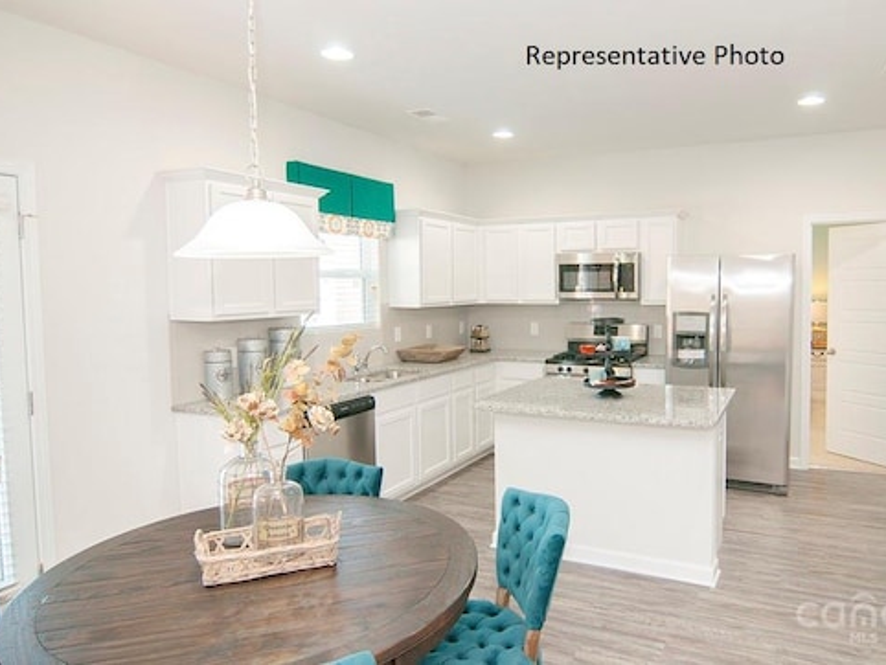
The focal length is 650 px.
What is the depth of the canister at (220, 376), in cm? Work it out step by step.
Edge pixels: (220, 348), (220, 398)
True size ≈ 28.8 cm
Size in the image = 398 - 348 = 50 px
Distance = focal length * true size / size in the image = 650 * 28.8 / 50 = 374.4 cm
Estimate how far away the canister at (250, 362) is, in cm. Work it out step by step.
Edge pixels: (246, 338), (246, 392)
True size ≈ 32.5 cm
Size in the image = 392 - 338 = 54 px
Distance = focal length * true size / size in the image = 650 * 32.5 / 54 = 391.2 cm
